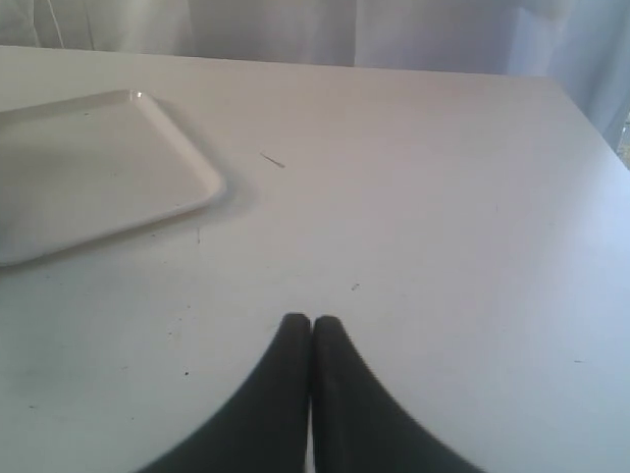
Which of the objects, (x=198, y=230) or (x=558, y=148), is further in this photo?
(x=558, y=148)

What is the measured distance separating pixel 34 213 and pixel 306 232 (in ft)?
0.75

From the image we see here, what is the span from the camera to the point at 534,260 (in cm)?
38.4

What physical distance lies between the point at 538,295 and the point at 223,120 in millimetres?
377

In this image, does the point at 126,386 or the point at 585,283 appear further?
the point at 585,283

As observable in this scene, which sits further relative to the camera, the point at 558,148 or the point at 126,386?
the point at 558,148

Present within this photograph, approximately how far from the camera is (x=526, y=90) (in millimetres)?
647

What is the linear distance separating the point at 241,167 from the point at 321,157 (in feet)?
0.27

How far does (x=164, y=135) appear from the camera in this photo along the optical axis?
21.10 inches

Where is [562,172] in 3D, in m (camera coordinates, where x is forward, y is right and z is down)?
(0.485, 0.237, -0.061)

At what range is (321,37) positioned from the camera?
2.380 feet

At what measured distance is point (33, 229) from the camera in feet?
1.33

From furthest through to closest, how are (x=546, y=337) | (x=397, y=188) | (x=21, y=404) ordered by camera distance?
(x=397, y=188) → (x=546, y=337) → (x=21, y=404)

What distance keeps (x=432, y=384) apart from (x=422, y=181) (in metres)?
0.22

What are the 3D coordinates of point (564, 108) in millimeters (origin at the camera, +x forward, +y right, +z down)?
(602, 298, -153)

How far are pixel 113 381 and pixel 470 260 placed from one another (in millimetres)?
258

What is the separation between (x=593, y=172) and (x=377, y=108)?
24.2 cm

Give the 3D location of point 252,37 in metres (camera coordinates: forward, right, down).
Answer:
(0.739, -0.094, -0.298)

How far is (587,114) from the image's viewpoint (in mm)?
710

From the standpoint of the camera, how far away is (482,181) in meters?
0.47

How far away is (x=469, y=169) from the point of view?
1.601ft

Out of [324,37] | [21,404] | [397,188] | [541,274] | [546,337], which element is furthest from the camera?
[324,37]

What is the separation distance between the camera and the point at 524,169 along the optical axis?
489mm
